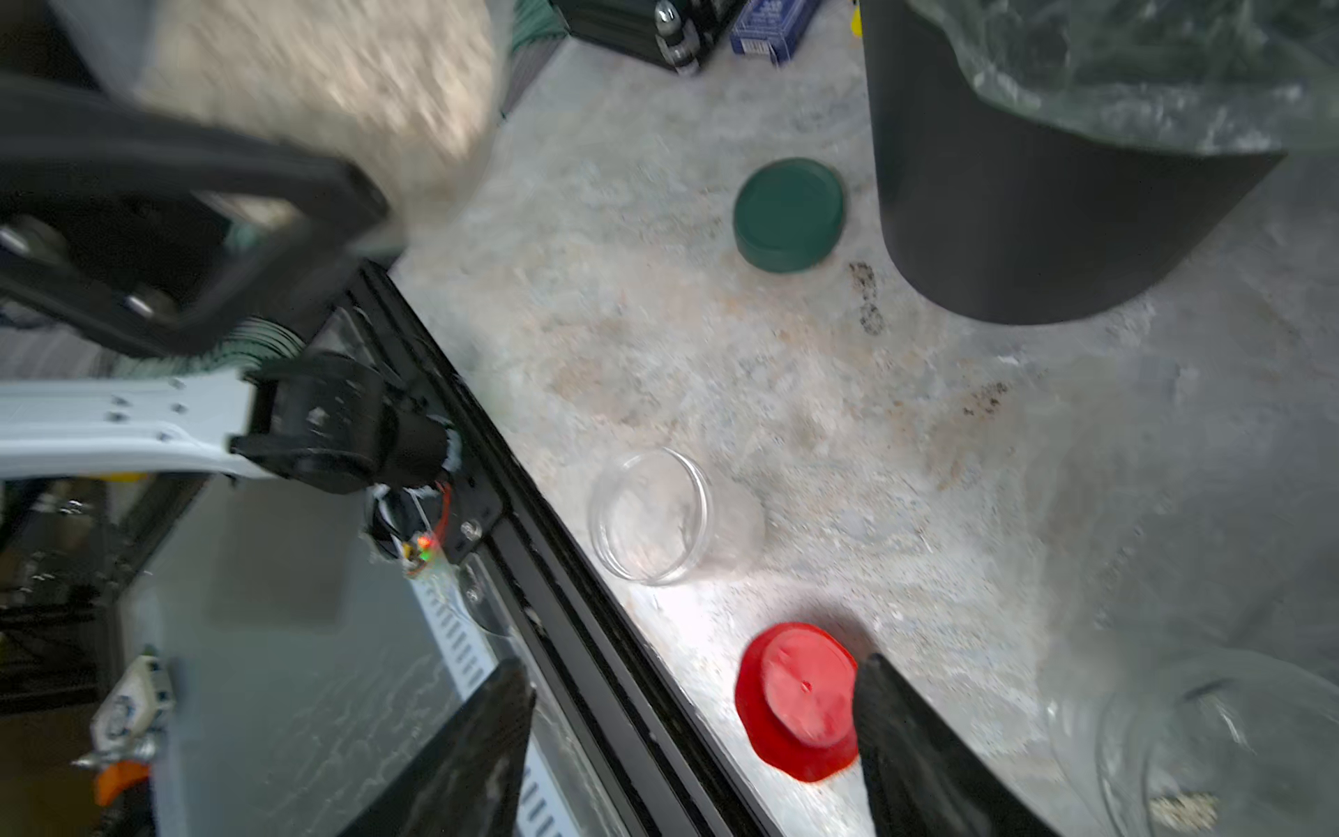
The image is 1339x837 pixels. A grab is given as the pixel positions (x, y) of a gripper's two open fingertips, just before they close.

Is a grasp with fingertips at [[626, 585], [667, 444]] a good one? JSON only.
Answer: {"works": true}

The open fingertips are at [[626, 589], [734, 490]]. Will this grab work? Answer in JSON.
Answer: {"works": true}

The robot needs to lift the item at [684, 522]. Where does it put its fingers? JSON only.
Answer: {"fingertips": [[649, 598], [681, 444]]}

